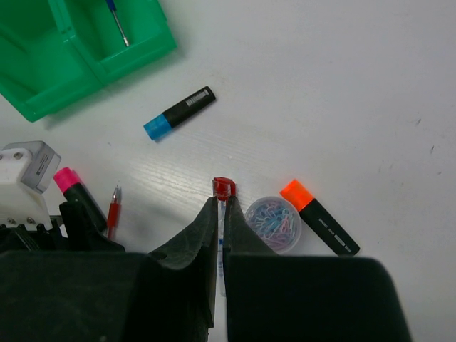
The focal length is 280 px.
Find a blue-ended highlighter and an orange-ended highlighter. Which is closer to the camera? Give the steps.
Blue-ended highlighter: at (181, 112), depth ≈ 37.7 cm
Orange-ended highlighter: at (312, 211), depth ≈ 31.4 cm
Comparison: 31.4 < 37.7
Closer to the camera: orange-ended highlighter
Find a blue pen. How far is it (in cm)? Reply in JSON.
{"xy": [115, 12], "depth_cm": 42.1}
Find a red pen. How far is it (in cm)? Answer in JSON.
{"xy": [115, 208], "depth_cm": 36.5}
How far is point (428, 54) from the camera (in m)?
0.36
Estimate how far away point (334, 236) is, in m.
0.31
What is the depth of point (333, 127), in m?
0.35
